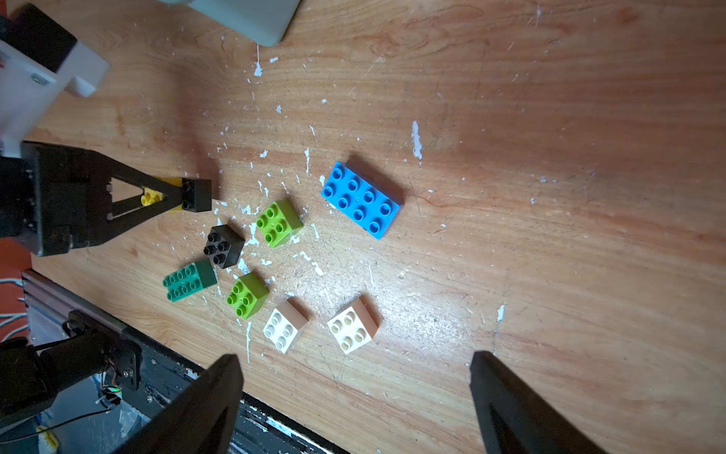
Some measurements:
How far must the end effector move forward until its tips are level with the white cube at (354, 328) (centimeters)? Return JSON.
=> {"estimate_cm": 10}
